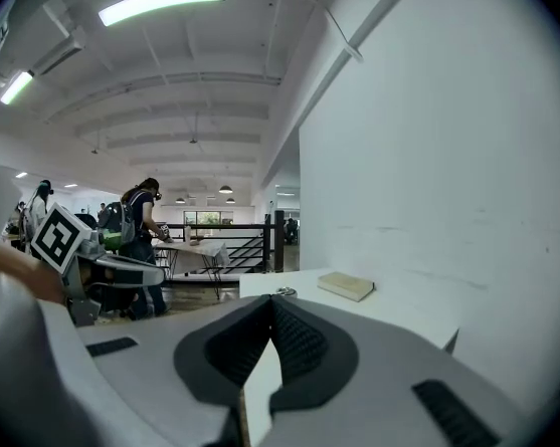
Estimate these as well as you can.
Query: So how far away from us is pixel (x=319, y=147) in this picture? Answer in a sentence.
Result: It's about 1.177 meters away.
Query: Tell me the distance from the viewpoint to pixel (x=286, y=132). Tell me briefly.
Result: Roughly 1.890 meters.
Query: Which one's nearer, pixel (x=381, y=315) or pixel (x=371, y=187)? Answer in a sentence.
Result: The closer one is pixel (x=381, y=315).
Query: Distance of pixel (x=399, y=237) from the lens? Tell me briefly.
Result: Approximately 0.540 meters.
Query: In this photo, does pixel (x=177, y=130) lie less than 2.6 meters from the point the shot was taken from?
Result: No.
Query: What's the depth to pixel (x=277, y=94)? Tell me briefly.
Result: Close to 2.260 meters.
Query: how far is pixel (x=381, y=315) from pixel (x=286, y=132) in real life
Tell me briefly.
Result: approx 2.162 meters
